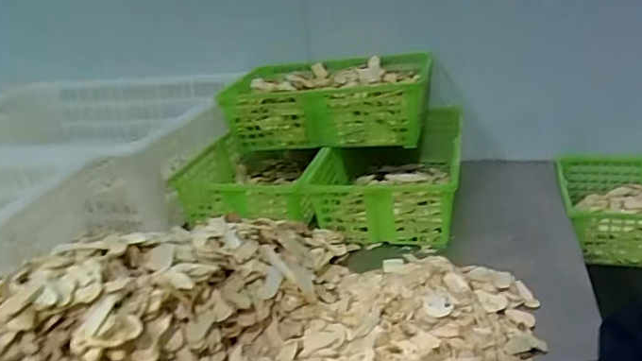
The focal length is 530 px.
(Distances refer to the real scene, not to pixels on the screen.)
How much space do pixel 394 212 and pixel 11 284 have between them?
0.479 metres

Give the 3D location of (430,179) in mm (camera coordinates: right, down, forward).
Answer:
(196, -3, 933)

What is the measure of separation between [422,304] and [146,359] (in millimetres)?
298

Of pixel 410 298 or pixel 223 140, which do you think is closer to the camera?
pixel 410 298

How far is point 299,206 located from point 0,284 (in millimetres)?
405

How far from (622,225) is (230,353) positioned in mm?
608

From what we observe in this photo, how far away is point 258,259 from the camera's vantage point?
2.139 ft

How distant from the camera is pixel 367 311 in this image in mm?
618

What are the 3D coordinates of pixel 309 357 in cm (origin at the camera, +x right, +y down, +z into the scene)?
(-1.3, 19.3, 57.3)

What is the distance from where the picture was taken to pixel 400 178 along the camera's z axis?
3.024 ft

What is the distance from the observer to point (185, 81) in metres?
1.177

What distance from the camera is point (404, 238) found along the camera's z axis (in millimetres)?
765

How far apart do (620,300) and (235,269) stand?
0.615m

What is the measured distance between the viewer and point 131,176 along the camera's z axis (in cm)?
82.9

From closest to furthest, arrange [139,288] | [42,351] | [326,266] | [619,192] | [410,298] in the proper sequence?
[42,351]
[139,288]
[410,298]
[326,266]
[619,192]

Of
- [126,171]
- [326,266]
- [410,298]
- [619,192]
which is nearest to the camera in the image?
[410,298]

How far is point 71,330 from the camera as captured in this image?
0.473 metres

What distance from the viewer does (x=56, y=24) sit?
1.080m

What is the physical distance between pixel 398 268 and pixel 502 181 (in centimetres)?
38.0

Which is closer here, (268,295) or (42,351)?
(42,351)

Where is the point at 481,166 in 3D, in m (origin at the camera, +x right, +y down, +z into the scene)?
(0.292, -0.025, 0.954)

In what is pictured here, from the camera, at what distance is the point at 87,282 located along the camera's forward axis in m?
0.480

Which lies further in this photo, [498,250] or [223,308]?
[498,250]
